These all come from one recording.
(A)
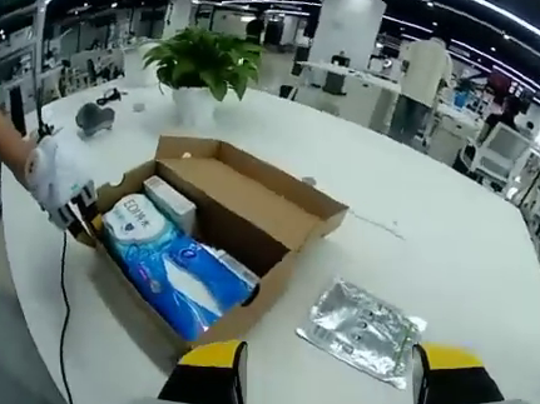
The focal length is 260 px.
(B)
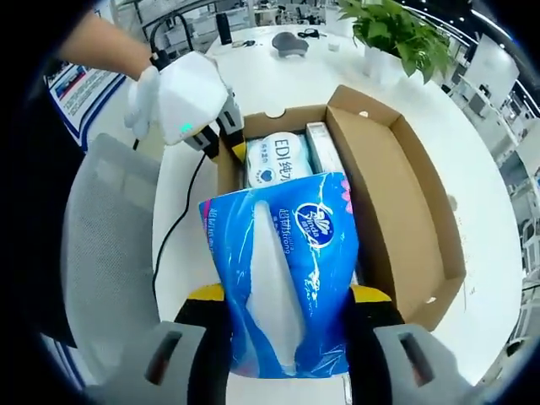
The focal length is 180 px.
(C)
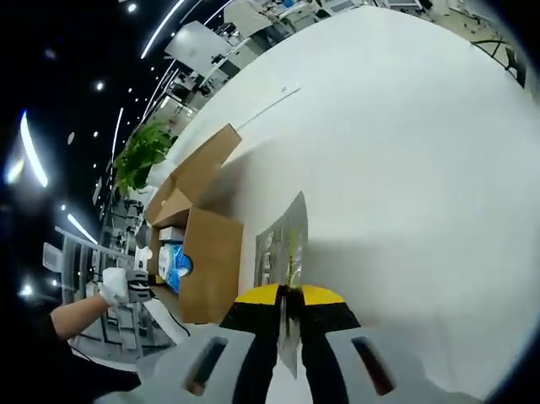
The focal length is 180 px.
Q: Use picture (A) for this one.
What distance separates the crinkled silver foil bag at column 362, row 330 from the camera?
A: 29.8 centimetres
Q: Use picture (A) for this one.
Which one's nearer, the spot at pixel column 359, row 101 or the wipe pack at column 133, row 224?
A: the wipe pack at column 133, row 224
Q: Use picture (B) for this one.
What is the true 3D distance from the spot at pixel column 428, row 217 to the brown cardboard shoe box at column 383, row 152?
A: 12.0 centimetres
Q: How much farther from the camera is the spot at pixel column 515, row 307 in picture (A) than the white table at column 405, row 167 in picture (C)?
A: 17.6 centimetres
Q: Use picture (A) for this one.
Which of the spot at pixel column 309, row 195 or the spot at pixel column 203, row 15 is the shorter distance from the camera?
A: the spot at pixel column 309, row 195
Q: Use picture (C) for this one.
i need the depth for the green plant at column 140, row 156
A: 52.5 centimetres
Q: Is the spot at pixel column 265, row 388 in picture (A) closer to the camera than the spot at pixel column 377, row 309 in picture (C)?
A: no
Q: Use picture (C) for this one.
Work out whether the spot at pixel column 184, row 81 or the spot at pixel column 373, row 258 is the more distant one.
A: the spot at pixel column 184, row 81
